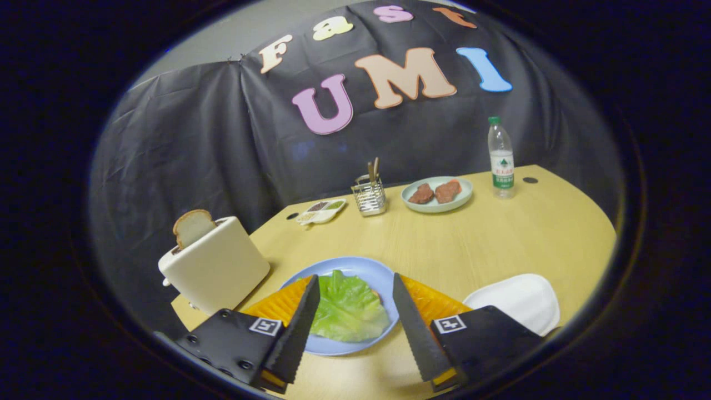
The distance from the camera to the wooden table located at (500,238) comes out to 11 in.
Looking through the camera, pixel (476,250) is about 11 in away.
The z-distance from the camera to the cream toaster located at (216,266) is 10 in.
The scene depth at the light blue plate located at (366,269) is 11 in.
